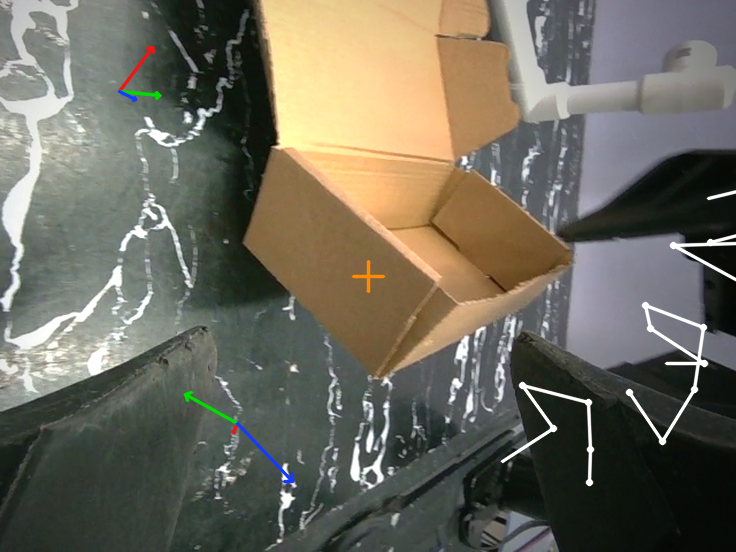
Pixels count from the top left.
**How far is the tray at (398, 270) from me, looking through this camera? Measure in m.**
0.181 meters

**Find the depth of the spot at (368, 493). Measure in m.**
0.350 meters

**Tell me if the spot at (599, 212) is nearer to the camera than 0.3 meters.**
yes

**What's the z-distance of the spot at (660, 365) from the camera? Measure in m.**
0.273 meters

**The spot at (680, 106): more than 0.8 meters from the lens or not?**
no

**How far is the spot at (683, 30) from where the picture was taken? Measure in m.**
0.691 meters

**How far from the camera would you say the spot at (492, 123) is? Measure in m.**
0.341 meters

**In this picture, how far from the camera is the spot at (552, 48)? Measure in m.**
0.577 meters

